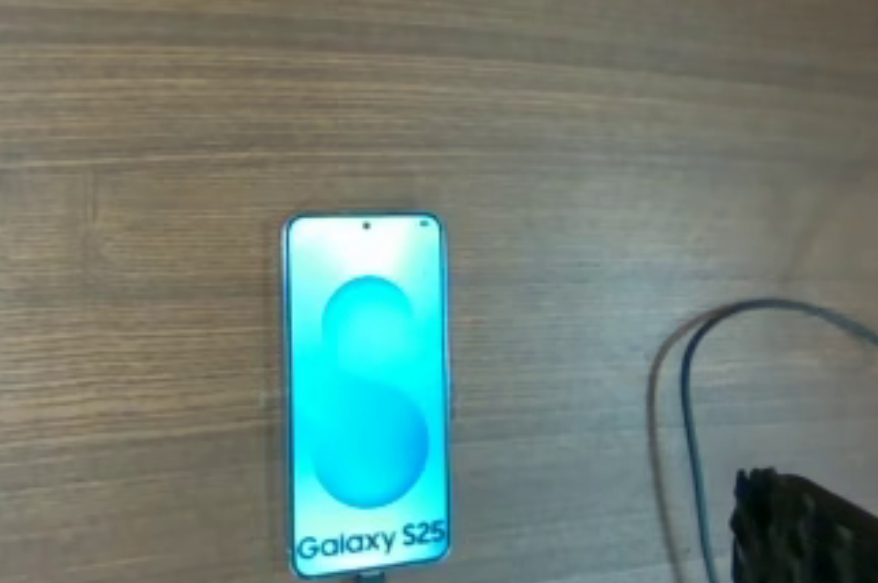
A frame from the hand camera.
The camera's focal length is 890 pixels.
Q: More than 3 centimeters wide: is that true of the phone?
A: Yes.
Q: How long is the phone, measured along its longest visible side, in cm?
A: 14.6
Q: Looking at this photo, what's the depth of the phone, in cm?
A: 36.6
